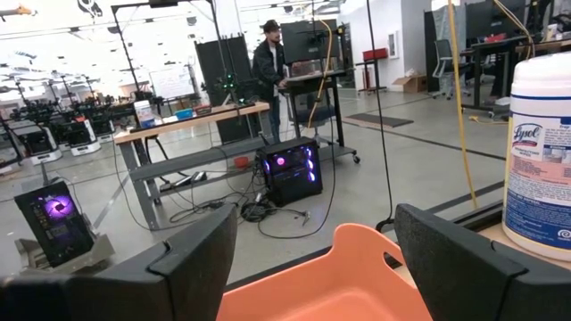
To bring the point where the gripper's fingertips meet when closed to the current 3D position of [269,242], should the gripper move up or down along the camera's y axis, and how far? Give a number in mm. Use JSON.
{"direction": "down", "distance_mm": 441}

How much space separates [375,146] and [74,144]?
13.718 ft

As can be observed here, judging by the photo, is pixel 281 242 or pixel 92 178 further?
pixel 92 178

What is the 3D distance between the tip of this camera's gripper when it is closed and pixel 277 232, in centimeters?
169.1

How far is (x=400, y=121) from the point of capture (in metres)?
3.499

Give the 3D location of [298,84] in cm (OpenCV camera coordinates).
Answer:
(8.6, -64.9, 236.5)

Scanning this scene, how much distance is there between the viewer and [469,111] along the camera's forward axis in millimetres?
3557

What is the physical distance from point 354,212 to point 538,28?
272.3cm

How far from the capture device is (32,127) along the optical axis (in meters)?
3.863

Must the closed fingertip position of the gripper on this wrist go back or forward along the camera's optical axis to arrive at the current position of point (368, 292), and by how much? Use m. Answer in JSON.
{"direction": "forward", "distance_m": 0.193}

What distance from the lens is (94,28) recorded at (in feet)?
12.968

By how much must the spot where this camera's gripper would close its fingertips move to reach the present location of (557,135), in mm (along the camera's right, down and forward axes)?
(219, -43, 134)

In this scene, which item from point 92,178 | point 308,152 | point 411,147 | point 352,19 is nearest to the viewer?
point 308,152

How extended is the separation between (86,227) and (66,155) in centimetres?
340.2

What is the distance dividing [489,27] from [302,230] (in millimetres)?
3204

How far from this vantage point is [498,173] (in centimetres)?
197.9

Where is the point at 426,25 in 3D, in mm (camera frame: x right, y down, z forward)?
(2116, -2104, 4358)

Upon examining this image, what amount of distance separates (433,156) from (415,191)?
63.9 cm

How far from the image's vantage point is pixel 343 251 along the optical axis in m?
0.313

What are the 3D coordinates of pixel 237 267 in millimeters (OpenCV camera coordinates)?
(-263, 547, 1510)

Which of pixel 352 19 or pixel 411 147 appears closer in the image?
pixel 411 147

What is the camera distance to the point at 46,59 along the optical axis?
12.748ft

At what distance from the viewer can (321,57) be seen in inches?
87.95

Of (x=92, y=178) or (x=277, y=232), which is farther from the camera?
(x=92, y=178)

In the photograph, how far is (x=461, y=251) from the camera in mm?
71

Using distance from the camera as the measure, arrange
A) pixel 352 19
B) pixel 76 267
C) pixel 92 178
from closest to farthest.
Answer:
pixel 76 267 → pixel 92 178 → pixel 352 19

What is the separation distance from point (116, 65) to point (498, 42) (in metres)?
4.872
